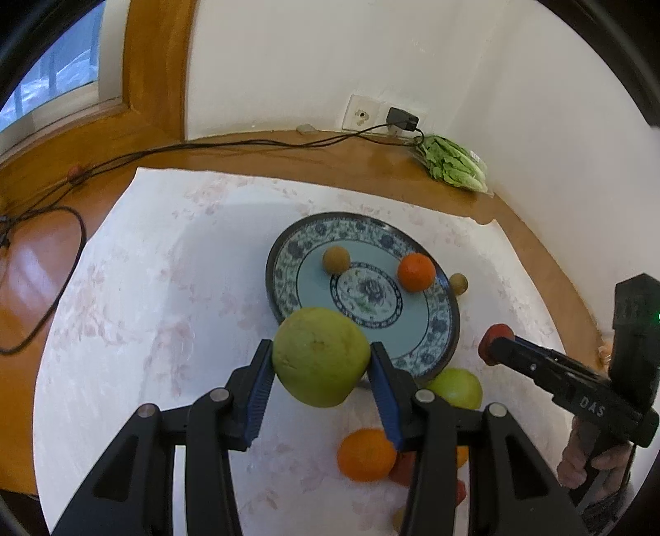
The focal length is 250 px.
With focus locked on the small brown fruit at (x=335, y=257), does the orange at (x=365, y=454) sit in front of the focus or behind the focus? in front of the focus
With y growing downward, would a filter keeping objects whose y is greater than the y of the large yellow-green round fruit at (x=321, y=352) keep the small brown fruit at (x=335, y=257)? no
